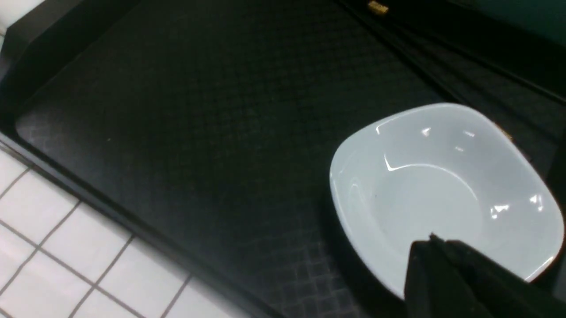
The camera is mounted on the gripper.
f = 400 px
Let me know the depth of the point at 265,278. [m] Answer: 0.252 m
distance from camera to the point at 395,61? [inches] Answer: 13.2 in
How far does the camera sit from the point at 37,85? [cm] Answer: 31.8 cm
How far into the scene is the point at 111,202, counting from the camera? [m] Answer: 0.274 m
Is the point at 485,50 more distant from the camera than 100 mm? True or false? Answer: true
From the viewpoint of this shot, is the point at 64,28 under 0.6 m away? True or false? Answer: true
